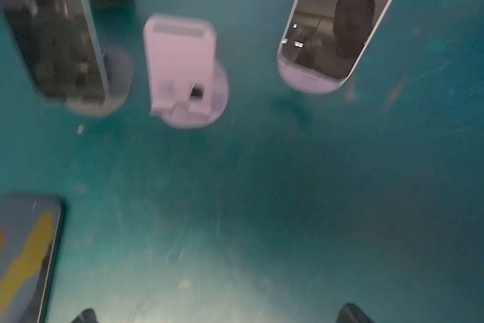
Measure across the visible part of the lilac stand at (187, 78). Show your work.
Physical size: about 10.4 cm
Opposite edges: (181, 17), (192, 128)
Size in the image = sqrt((192 - 181)^2 + (128 - 17)^2) = 112 px
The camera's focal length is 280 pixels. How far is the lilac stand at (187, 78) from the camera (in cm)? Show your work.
Depth = focal length * physical size / size in the image = 280 * 10.4 / 112 = 26.0 cm
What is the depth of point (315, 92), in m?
0.316
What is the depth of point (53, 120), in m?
0.313
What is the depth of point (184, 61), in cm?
24.6
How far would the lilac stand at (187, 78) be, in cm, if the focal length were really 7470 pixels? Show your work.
Depth = focal length * physical size / size in the image = 7470 * 10.4 / 112 = 693.6 cm
